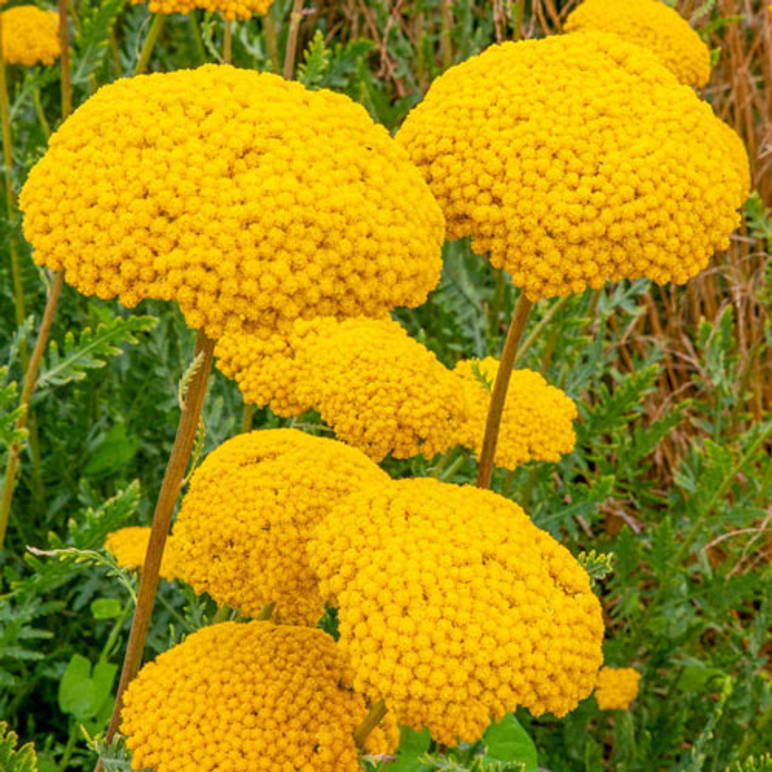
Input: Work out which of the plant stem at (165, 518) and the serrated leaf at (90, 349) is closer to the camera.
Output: Going with the plant stem.
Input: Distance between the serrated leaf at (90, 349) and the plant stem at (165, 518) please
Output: Approximately 4.4 inches.
